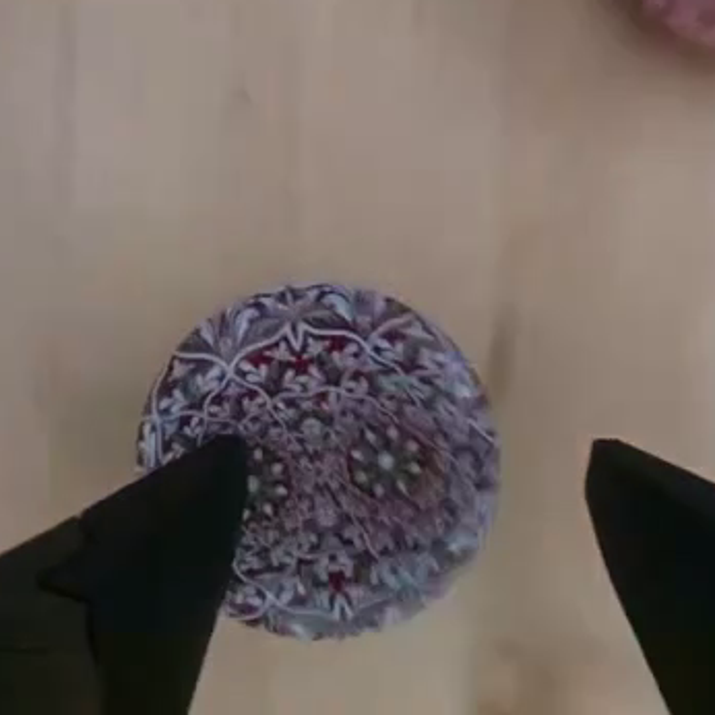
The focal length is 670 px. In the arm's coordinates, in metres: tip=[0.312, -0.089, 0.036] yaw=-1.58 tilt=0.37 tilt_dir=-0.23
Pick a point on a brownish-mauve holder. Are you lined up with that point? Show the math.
Brownish-mauve holder: pixel (321, 451)
Spot straight below the gripper: (412, 465)
Error right in the picture ~ -0.015 m
Error up in the picture ~ 0.002 m
Picture right, in the arm's axes = (cos(yaw), sin(yaw)) = (cos(-1.58), sin(-1.58)) = (-0.009, -1.000)
Picture up, in the arm's axes = (-sin(yaw), cos(yaw)) = (1.000, -0.009)
Move = error right * picture right + error up * picture up = -0.015 * (-0.009, -1.000) + 0.002 * (1.000, -0.009) = (0.002, 0.015) m
New position = tip + move = (0.312, -0.089) + (0.002, 0.015) = (0.314, -0.074) m
Length of the move = sqrt(0.002**2 + 0.015**2) = 0.015 m
Lined up (within 0.02 m)? 0.015 < 0.02, so yes
